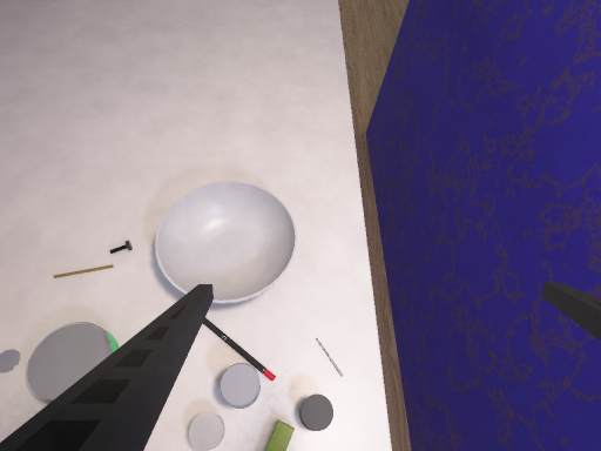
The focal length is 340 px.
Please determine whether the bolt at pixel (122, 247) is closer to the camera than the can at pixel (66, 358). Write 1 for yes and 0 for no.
0

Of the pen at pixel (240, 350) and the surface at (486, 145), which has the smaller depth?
The pen at pixel (240, 350), by the look of it.

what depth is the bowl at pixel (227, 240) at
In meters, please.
That's 0.493m.

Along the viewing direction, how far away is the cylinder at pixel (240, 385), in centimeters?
It's about 36.2cm away.

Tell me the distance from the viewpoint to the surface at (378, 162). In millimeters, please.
The surface at (378, 162) sits about 1631mm away.

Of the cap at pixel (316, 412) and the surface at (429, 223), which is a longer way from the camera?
The more distant is the surface at (429, 223).

